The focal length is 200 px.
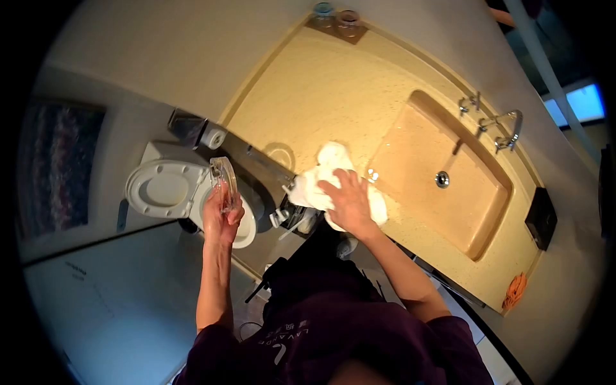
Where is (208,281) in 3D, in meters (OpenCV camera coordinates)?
(-0.210, 0.176, 0.322)

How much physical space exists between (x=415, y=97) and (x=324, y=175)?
456mm

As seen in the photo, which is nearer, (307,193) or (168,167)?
(307,193)

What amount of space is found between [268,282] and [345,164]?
1.332 ft

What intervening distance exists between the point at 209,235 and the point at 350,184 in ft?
1.049

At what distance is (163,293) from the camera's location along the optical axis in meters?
1.268

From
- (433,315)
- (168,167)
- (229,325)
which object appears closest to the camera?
(433,315)

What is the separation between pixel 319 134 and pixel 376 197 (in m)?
0.236

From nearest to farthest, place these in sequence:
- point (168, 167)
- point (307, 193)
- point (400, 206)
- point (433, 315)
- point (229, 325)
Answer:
point (433, 315) < point (229, 325) < point (307, 193) < point (400, 206) < point (168, 167)

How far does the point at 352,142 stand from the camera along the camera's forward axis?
530 millimetres

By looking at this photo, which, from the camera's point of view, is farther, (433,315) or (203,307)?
(203,307)

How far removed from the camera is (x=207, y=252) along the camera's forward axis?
0.331 meters

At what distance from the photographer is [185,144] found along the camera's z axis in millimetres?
1035

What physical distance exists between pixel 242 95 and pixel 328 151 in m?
0.329

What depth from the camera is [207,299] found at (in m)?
0.313

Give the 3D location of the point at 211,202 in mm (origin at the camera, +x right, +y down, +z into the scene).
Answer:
(-197, 18, 342)

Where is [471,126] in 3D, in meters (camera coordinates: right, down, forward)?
(0.536, -0.227, 0.484)

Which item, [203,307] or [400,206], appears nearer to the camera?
[203,307]

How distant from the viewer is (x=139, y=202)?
0.676 meters

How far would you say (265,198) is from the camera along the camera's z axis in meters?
1.375

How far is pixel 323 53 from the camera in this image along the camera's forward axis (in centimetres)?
51.7

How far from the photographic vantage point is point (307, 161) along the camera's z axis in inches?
21.54

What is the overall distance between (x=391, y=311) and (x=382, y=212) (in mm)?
290
